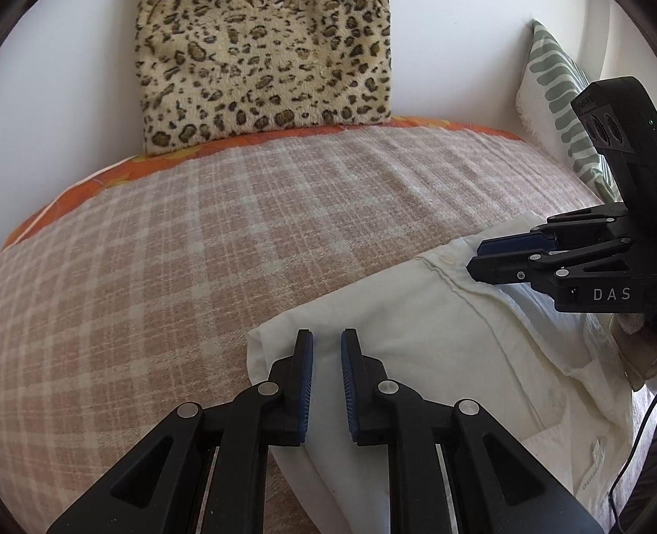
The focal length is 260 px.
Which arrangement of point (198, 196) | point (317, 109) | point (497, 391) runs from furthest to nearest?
point (317, 109)
point (198, 196)
point (497, 391)

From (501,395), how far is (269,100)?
14.00 inches

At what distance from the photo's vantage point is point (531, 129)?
491mm

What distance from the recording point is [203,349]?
112mm

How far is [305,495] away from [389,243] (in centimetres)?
15.3

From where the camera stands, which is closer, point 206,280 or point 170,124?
point 206,280

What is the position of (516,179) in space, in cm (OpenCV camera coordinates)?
(25.2, -11.6, 27.3)

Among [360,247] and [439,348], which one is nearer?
[439,348]

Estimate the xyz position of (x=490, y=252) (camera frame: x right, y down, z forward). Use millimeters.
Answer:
(103, -9, 145)

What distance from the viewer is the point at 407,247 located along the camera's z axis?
0.171 m

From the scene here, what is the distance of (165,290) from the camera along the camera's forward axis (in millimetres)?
132

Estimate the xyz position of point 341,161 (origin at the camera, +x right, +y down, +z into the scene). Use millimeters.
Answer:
(13, -105, 247)

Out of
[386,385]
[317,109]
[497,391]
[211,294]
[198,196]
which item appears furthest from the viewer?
[317,109]

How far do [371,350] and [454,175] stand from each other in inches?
9.08

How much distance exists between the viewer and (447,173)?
0.840 feet

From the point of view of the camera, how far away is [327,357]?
4.40 inches

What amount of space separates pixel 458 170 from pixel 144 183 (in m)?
0.344

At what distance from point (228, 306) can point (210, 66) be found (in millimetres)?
292

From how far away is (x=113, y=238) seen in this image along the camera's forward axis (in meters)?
0.155

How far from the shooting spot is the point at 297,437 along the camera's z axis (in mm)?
63

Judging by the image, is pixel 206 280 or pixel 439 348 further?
pixel 206 280

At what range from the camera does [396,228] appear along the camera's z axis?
184mm

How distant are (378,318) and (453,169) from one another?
0.228 metres
